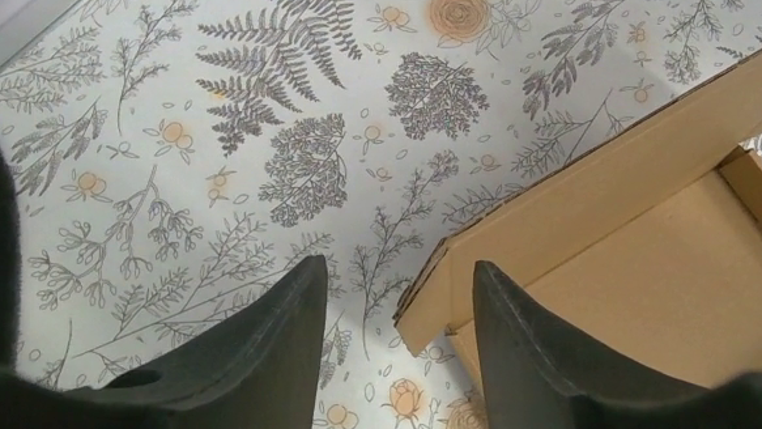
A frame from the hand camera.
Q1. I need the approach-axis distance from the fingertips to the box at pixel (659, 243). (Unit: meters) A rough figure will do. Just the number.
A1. 0.11

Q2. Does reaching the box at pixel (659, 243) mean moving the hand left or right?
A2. right

